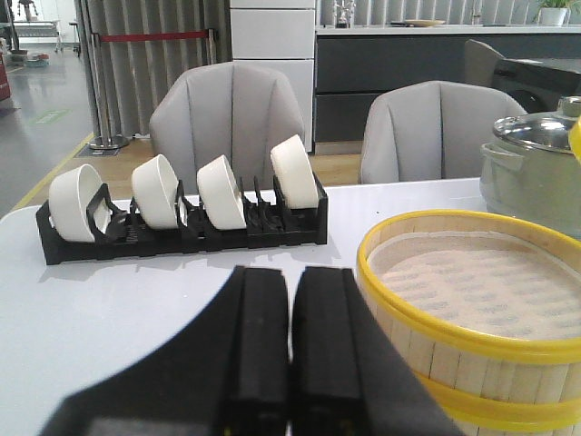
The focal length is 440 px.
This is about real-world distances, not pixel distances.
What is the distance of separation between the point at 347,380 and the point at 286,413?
11mm

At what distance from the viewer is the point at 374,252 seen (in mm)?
425

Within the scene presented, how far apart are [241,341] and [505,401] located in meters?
0.304

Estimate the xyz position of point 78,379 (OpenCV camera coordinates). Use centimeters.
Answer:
(-20.5, 17.5, 43.3)

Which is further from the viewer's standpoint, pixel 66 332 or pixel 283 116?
pixel 283 116

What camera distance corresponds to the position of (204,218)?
68.7cm

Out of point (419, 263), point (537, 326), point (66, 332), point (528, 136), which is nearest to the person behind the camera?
point (537, 326)

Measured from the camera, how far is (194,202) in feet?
2.682

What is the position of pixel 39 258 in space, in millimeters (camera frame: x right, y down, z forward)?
(-360, 87, 642)

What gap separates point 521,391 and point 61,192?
575 millimetres

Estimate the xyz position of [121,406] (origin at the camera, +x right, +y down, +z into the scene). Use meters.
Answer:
(-0.023, 0.028, 0.060)

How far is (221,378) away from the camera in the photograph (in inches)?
2.69

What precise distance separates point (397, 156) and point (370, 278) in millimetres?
741

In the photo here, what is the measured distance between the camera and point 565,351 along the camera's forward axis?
0.957ft

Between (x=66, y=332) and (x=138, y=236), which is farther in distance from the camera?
(x=138, y=236)

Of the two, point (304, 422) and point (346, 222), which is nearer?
point (304, 422)

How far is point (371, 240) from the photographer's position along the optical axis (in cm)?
41.4

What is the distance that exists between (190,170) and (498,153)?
101.5 centimetres

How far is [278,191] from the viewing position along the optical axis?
0.707 m

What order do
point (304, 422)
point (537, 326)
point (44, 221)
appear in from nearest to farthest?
point (304, 422)
point (537, 326)
point (44, 221)

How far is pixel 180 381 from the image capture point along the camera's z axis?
0.067 metres

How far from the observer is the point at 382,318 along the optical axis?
0.353 meters

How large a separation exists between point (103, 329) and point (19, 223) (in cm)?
34.9
